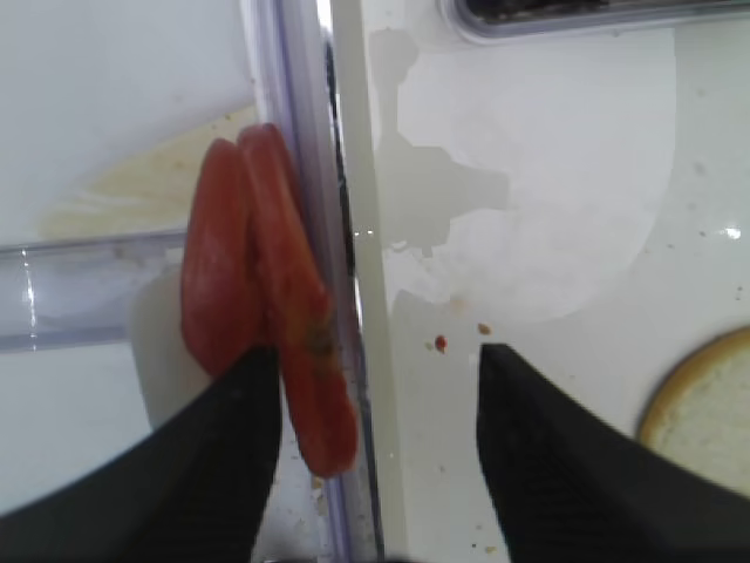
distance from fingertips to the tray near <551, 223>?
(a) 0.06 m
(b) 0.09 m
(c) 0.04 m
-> (b)
